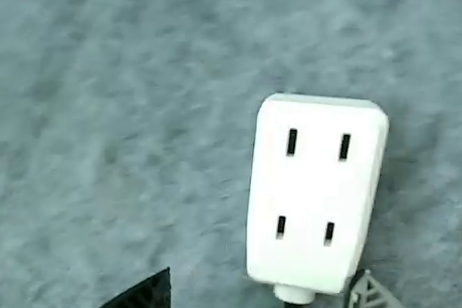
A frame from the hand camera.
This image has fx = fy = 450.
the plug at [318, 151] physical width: 3 cm
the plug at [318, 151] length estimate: 6 cm
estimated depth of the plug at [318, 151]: 12 cm
